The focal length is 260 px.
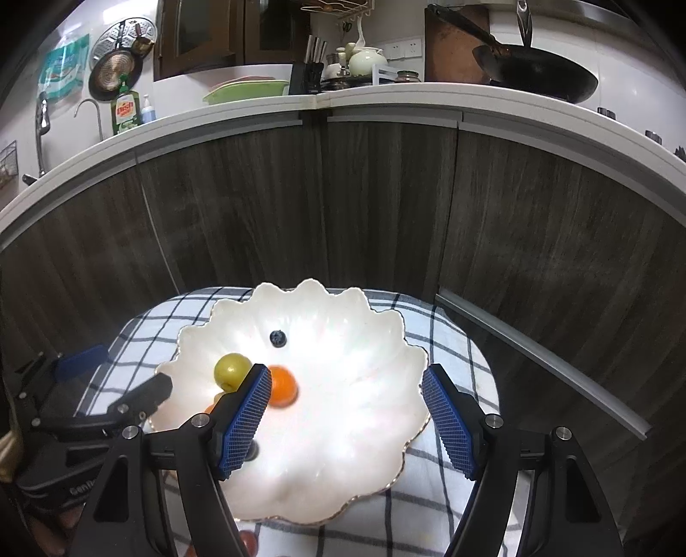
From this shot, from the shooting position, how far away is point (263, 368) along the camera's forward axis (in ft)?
0.36

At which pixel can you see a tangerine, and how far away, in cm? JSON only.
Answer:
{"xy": [283, 386], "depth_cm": 25.5}

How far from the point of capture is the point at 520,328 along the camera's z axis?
40.0 centimetres

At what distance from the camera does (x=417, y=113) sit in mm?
371

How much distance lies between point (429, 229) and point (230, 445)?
48.6cm

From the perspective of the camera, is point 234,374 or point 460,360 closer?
point 234,374

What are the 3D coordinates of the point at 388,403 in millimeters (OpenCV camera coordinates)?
(43, 111, 253)

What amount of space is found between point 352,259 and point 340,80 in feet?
2.74

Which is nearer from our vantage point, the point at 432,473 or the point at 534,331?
the point at 432,473

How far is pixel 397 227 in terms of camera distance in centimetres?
54.1

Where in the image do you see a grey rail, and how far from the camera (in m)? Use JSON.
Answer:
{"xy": [536, 360], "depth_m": 0.383}

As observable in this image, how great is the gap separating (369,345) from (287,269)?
0.49 m

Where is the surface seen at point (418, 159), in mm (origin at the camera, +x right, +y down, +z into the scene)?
(129, -246, 421)

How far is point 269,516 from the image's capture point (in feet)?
0.45

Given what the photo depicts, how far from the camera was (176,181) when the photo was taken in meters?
0.43

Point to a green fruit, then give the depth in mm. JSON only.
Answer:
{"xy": [232, 371], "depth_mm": 257}

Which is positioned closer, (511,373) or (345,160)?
(511,373)

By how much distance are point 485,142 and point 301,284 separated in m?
0.35

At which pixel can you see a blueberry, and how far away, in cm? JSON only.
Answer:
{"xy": [278, 338], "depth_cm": 33.2}

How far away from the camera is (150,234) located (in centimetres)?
43.8

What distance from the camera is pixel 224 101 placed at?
0.62 metres

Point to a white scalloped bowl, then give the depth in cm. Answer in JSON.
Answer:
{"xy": [365, 411], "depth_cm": 26.1}
